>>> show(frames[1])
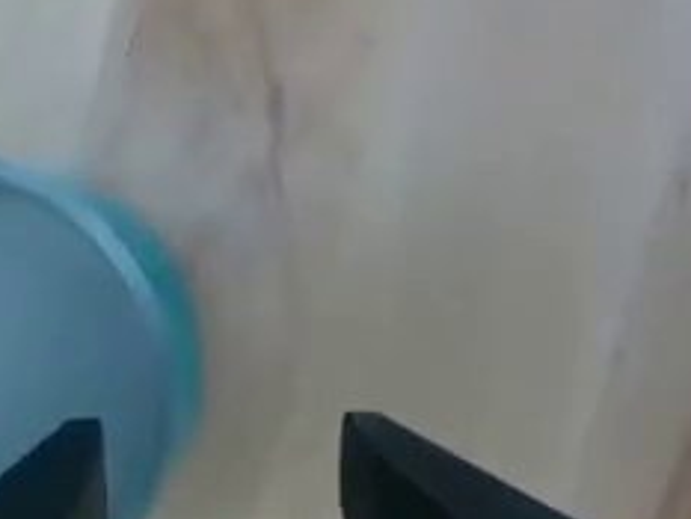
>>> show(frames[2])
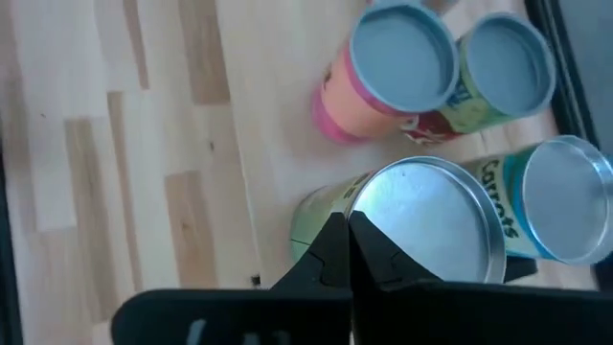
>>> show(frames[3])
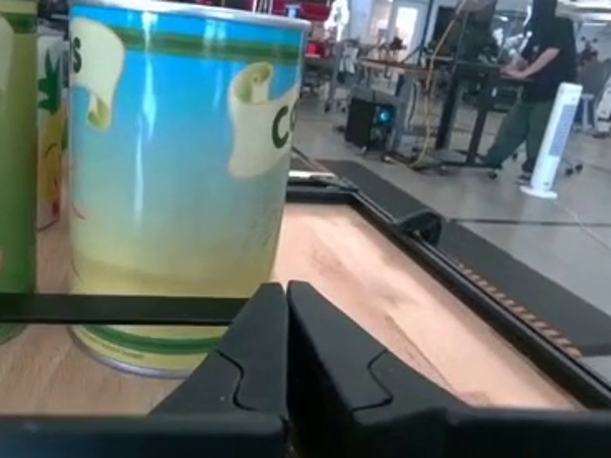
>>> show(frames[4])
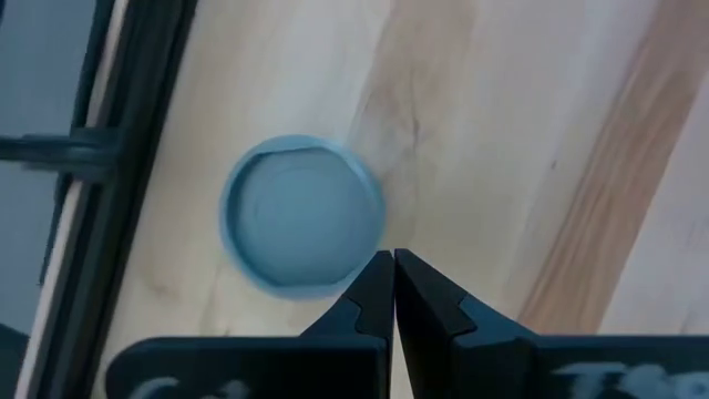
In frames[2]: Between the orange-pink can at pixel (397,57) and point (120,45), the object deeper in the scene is point (120,45).
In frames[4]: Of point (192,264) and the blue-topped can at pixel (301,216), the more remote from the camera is point (192,264).
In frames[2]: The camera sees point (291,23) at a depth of 24 cm.
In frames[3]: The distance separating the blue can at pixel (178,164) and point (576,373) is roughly 42 cm.
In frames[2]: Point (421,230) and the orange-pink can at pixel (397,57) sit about 10 cm from each other.
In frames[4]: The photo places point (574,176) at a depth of 15 cm.
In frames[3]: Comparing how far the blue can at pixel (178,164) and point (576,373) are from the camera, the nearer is the blue can at pixel (178,164).
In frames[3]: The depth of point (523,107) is 514 cm.
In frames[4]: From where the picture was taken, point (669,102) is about 15 cm away.
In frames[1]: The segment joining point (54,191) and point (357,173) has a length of 5 cm.
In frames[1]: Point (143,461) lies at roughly 14 cm from the camera.
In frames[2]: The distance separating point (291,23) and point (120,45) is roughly 22 cm.
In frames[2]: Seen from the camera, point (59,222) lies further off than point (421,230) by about 18 cm.
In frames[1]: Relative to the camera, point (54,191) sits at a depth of 14 cm.
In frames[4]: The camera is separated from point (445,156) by 16 cm.
